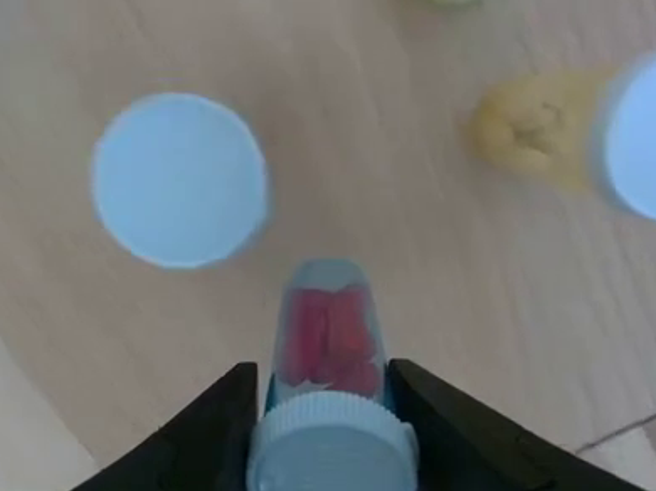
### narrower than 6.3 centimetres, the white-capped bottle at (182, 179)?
yes

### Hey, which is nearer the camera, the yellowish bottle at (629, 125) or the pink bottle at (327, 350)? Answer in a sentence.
Weighing the yellowish bottle at (629, 125) against the pink bottle at (327, 350) for camera distance, the nearer is the yellowish bottle.

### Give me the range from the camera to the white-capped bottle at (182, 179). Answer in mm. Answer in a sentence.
The depth of the white-capped bottle at (182, 179) is 82 millimetres.

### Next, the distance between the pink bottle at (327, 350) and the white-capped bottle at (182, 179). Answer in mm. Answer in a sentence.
The real-world distance between the pink bottle at (327, 350) and the white-capped bottle at (182, 179) is approximately 42 millimetres.

